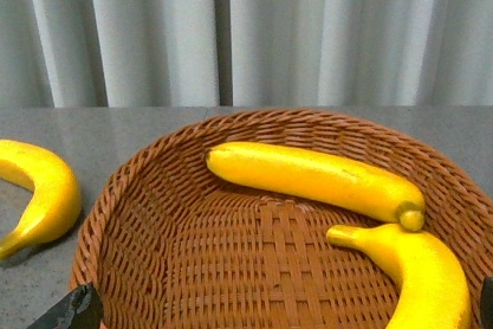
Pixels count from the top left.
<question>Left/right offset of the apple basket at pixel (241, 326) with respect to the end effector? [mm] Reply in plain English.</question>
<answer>Should be 6 mm left.</answer>
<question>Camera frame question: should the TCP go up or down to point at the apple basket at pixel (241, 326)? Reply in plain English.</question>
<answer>That's a move down.</answer>
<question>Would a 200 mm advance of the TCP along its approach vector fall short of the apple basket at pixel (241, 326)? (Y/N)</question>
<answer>N</answer>
